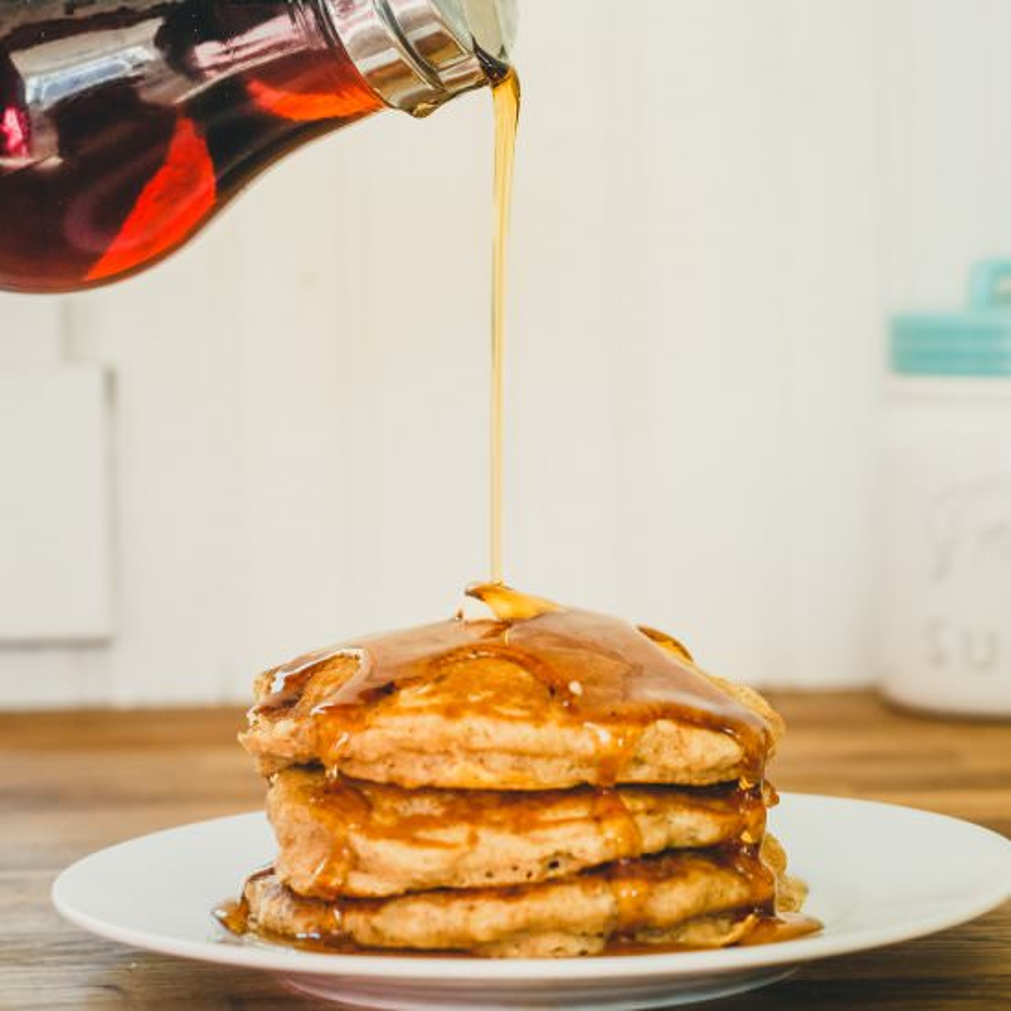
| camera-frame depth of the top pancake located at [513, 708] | 66.1 cm |
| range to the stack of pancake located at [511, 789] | 66.4 cm |
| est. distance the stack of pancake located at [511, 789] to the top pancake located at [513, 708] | 1.8 cm |
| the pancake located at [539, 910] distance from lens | 65.4 cm |
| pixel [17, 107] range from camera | 74.6 cm |
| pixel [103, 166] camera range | 75.2 cm |
